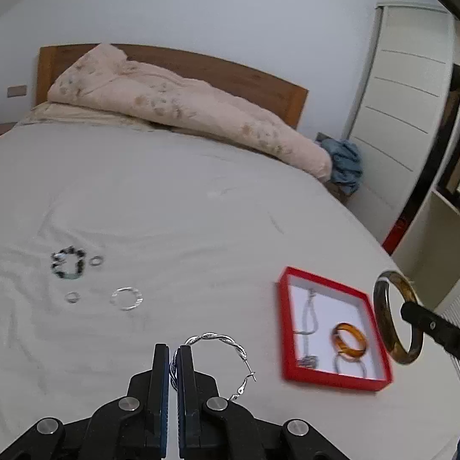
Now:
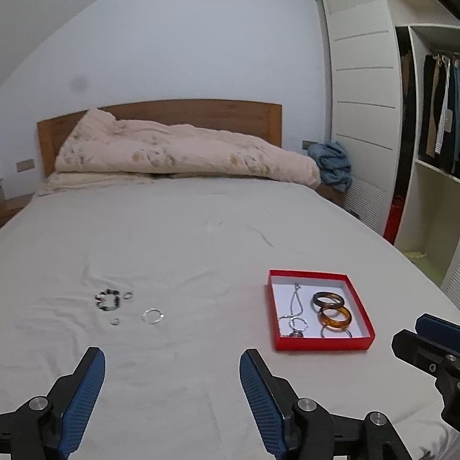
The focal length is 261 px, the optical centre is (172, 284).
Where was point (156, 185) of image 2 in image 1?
[154, 135]
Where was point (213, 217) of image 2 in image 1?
[215, 182]
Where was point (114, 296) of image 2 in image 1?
[78, 258]
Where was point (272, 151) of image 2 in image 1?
[288, 132]
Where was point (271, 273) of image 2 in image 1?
[288, 270]
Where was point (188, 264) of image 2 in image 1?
[182, 232]
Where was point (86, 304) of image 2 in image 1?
[38, 263]
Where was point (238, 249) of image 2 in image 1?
[244, 228]
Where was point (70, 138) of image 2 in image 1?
[71, 68]
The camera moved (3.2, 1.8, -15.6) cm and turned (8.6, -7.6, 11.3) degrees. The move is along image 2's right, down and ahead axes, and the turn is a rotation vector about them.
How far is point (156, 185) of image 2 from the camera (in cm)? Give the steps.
Same point in image 1: (154, 135)
Lens distortion: too large to triangulate
Estimated depth: about 133.1 cm
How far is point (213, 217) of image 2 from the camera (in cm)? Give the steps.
Same point in image 1: (215, 182)
Lens distortion: too large to triangulate
Estimated depth: about 92.9 cm
